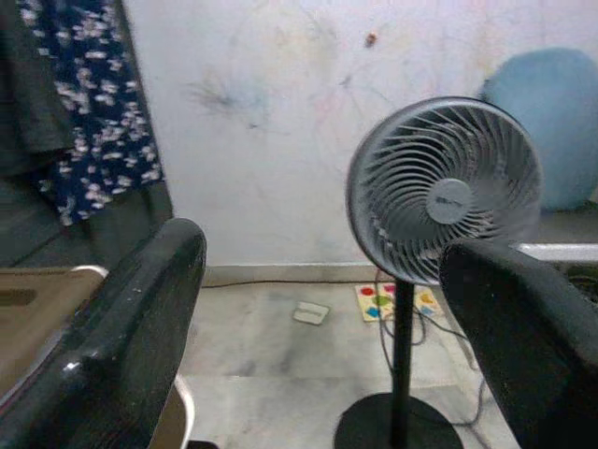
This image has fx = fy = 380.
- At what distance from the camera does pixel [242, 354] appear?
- around 114.7cm
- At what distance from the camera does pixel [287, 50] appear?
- around 116.1cm
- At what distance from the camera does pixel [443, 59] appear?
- around 114.7cm
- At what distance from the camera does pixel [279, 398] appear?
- around 100.6cm
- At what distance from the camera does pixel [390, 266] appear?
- around 53.6cm
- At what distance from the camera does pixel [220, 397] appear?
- around 101.8cm
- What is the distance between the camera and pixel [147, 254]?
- around 7.4cm
